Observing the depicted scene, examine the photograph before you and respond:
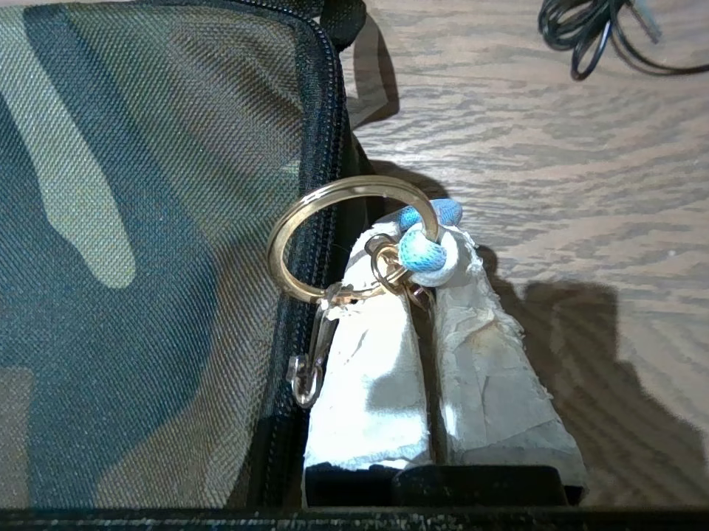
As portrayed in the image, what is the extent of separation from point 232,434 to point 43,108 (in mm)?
109

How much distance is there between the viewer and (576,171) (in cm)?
28.4

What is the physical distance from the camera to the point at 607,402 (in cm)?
27.1

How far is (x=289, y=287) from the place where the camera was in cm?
11.0

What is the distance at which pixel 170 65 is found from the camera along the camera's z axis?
133 mm

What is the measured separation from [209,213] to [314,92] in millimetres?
45

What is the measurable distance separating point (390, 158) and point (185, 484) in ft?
0.742

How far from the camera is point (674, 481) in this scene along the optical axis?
260 mm

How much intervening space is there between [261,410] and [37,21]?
0.128 m

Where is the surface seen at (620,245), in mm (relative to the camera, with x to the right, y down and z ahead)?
(158, -12, 277)

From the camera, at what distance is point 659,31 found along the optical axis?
0.279 metres

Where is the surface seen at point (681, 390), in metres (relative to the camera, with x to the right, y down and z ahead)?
(0.188, 0.072, 0.264)

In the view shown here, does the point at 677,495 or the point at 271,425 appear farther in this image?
the point at 677,495

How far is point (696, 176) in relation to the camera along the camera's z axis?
0.270m

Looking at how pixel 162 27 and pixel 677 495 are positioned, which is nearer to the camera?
pixel 162 27

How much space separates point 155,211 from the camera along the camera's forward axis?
13.7cm

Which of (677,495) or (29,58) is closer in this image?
(29,58)
